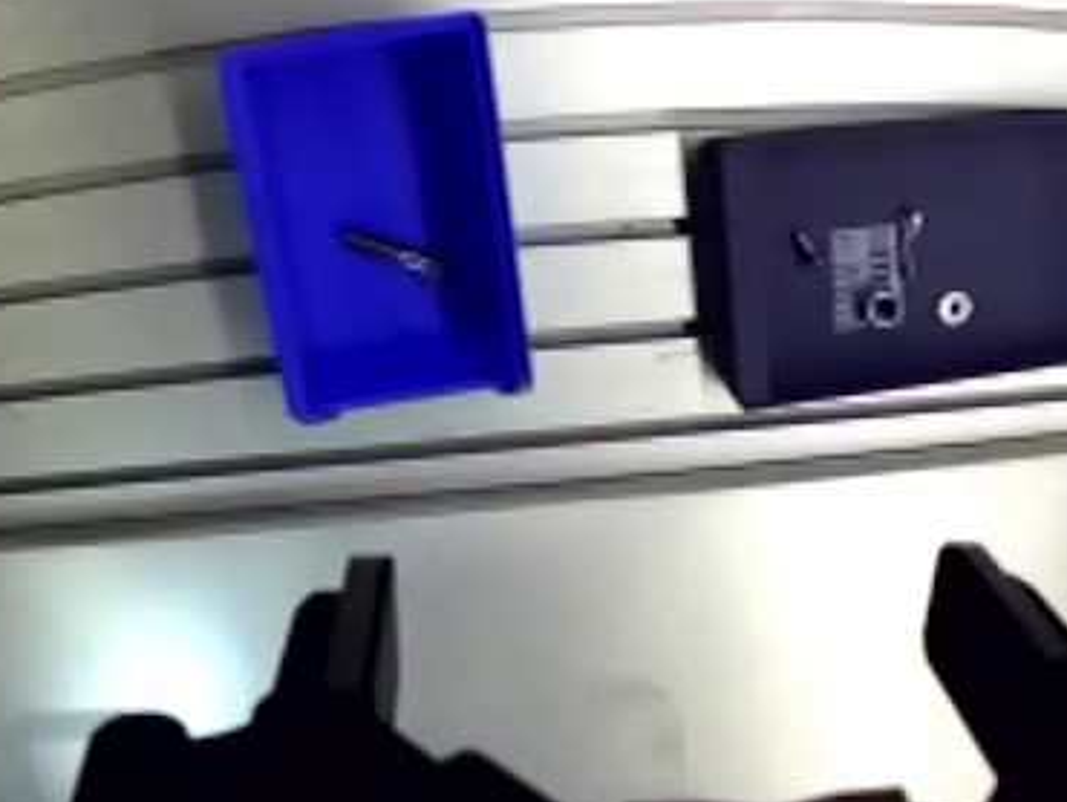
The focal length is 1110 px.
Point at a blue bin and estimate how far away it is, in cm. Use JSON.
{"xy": [301, 154], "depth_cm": 47.9}
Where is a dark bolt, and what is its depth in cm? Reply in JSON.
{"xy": [393, 258], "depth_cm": 49.3}
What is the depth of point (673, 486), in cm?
54.8
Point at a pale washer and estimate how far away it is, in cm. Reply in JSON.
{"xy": [955, 310], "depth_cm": 51.3}
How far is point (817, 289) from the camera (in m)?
0.51
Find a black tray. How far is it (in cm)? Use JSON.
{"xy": [1028, 212], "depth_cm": 49.6}
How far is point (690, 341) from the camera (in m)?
0.52
